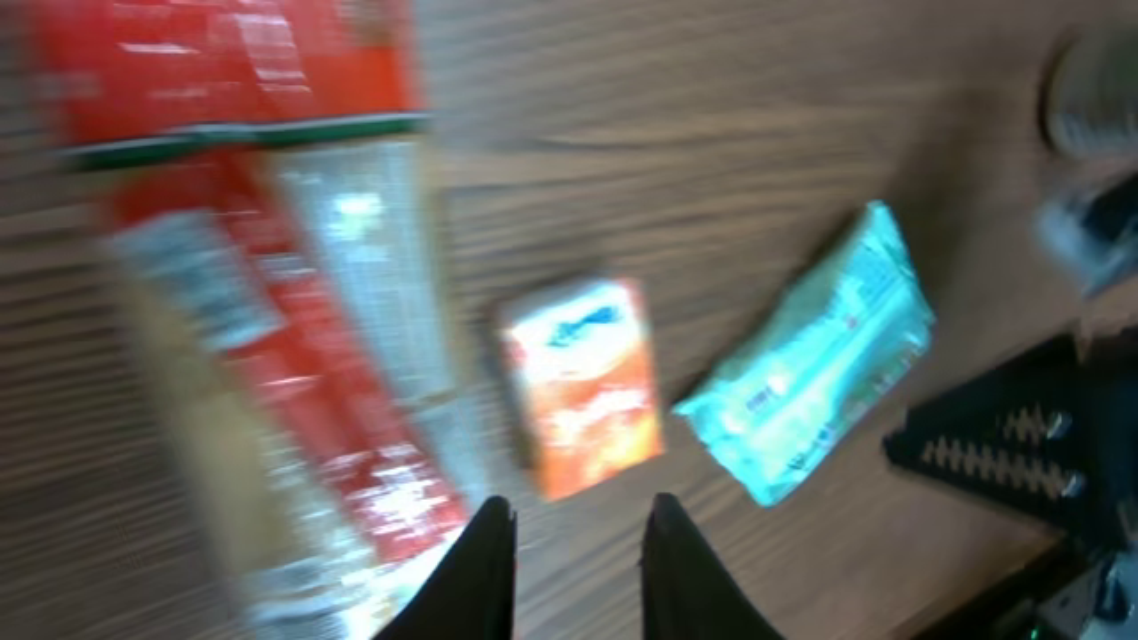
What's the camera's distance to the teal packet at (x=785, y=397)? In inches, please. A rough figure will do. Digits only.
10

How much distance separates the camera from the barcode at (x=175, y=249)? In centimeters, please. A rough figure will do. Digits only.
13

